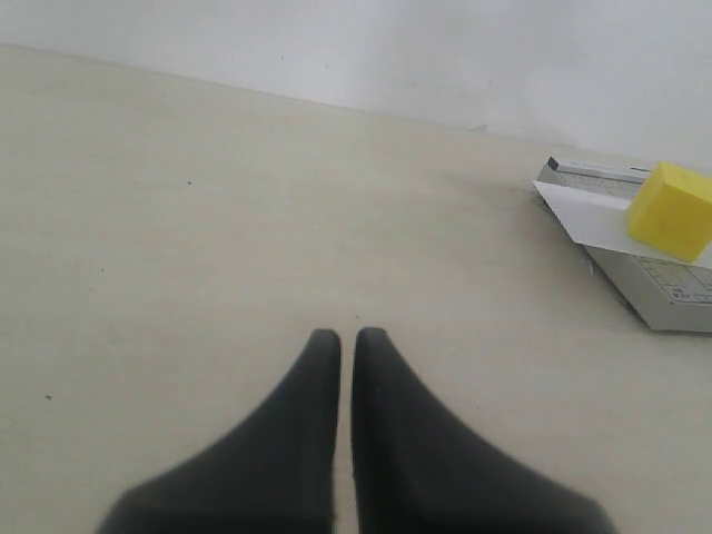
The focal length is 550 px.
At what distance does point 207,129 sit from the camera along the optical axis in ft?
1.795

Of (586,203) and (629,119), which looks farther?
(629,119)

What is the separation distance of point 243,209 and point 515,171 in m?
0.351

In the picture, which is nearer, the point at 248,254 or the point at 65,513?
the point at 65,513

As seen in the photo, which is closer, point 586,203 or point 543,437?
point 543,437

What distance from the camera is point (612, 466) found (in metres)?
0.329

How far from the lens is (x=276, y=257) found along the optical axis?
0.410 metres

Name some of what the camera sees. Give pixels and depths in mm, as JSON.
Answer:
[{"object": "cube", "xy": [670, 210], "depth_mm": 492}]

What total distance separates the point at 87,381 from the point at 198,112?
35.1 centimetres

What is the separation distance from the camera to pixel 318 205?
483mm

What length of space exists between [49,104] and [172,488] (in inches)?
21.33

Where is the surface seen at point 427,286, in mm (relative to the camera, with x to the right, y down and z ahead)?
(58, 34, 427)

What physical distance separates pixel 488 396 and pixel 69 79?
502 mm

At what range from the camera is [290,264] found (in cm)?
40.7

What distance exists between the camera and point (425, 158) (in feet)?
2.032

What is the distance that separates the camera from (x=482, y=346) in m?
0.385

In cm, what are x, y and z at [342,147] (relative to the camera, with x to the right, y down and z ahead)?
(-1.3, -10.3, 59.0)

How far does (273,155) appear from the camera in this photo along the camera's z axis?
538 mm
